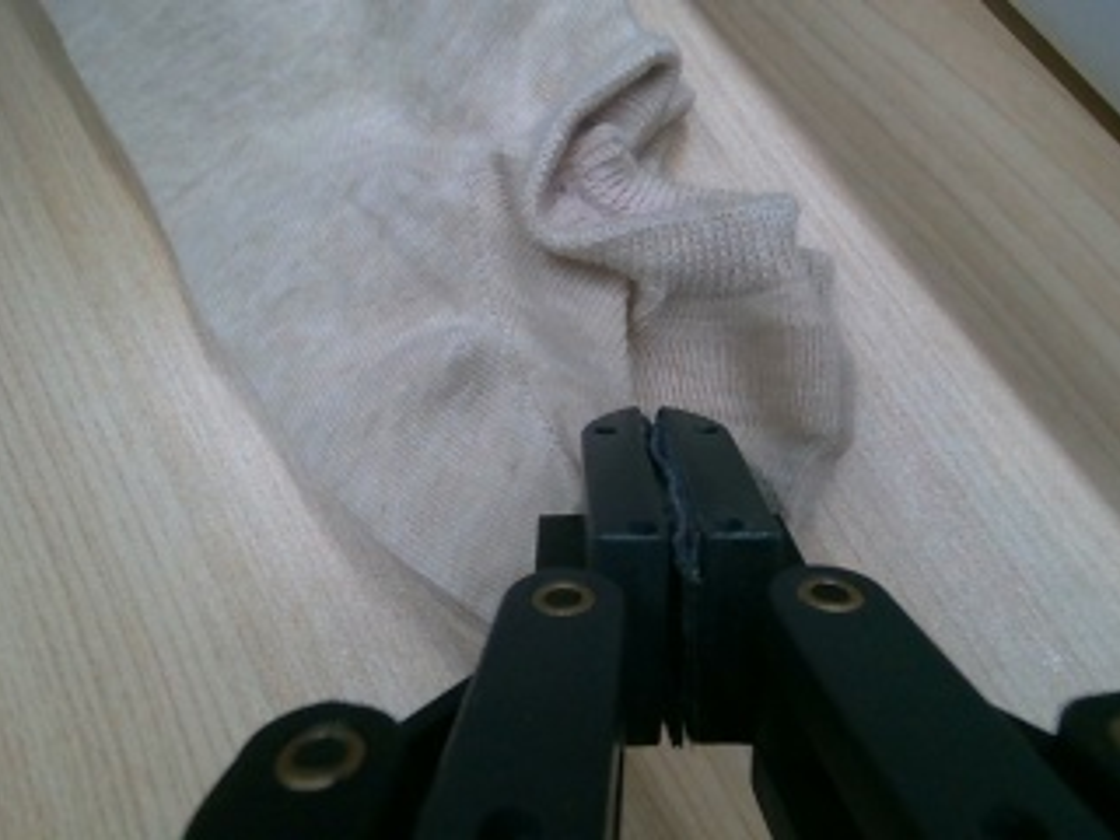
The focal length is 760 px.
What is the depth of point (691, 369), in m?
0.109
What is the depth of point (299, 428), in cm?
12.1
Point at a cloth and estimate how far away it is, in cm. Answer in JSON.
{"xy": [467, 281], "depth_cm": 11.6}
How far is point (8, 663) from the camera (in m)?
0.112
